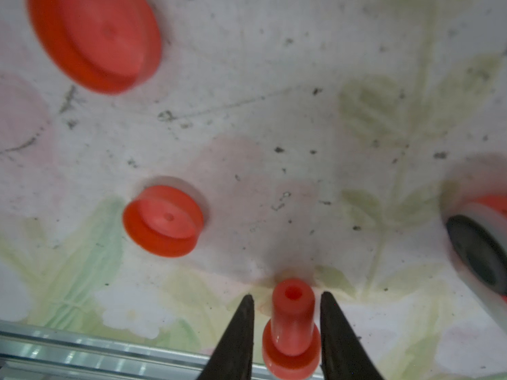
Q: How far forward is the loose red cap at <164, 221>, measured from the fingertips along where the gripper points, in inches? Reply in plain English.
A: The forward offset of the loose red cap at <164, 221> from the gripper's fingertips along the tool axis is 0.3 in.
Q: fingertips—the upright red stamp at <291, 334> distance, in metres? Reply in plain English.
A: Distance from the claw tips to the upright red stamp at <291, 334> is estimated at 0.010 m.
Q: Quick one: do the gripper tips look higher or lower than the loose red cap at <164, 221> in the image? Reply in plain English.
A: The gripper tips are lower in the image.
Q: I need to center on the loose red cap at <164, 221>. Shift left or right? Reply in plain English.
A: Compared with the jaws, the loose red cap at <164, 221> is off to the left.
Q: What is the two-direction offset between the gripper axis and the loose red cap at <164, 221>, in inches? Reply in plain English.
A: The in-plane displacement from the gripper axis to the loose red cap at <164, 221> amounts to 1.8 in left and 1.4 in up.
